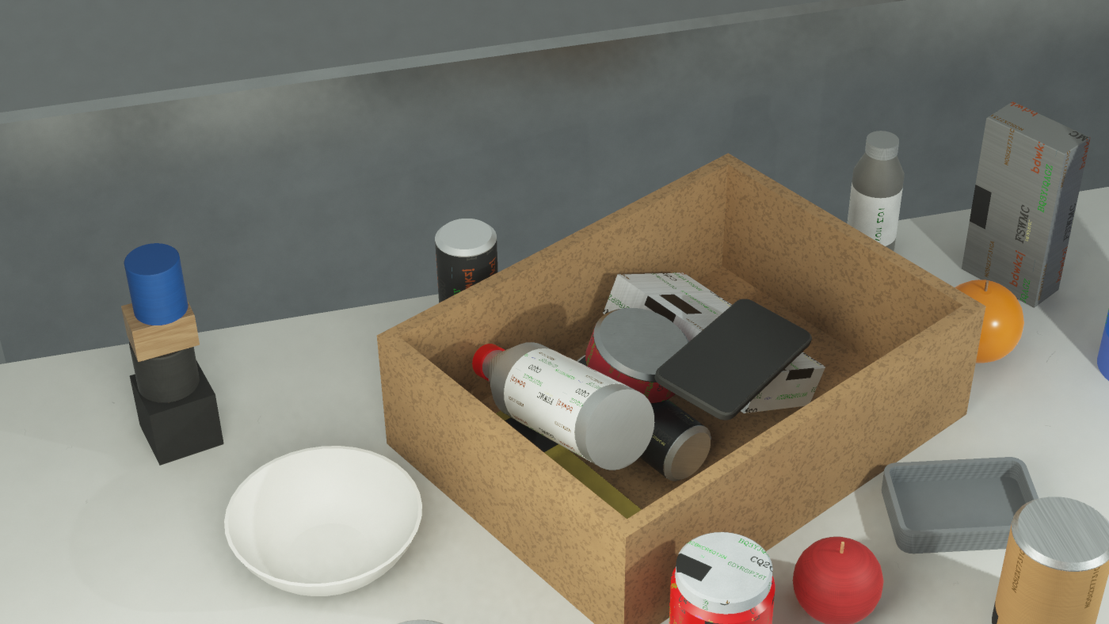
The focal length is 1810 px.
If I'm looking through this camera, how far away is the box seen at (1024, 202) (m)? A rough figure will do.
1.6m
From the camera, how far is the tray (m)? A rough figure will do.
1.5m
What distance is there between the bowl seen at (323, 519) and the box seen at (1024, 202) (m)? A rough figure will do.
0.7m
